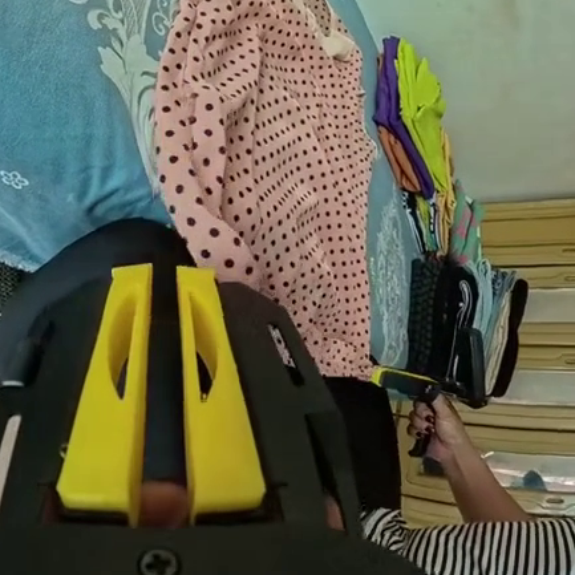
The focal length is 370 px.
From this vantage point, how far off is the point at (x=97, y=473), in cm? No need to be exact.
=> about 6cm
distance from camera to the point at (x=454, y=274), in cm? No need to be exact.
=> about 128cm
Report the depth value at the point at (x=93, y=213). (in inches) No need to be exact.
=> about 11in
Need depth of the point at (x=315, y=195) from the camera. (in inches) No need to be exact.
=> about 21in
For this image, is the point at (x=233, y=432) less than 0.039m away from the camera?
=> no
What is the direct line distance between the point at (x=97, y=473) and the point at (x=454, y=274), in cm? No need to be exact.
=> about 137cm
